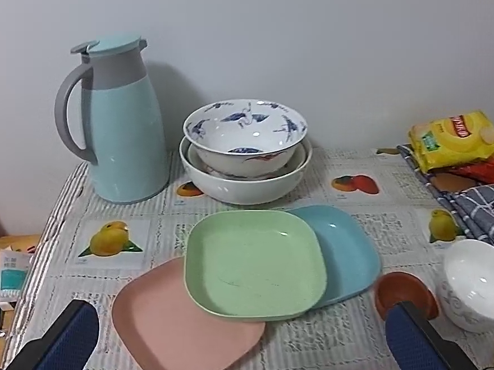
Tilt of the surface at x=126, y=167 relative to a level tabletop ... 87°
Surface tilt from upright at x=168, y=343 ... 87°
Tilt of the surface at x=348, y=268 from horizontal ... 17°
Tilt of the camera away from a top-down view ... 53°
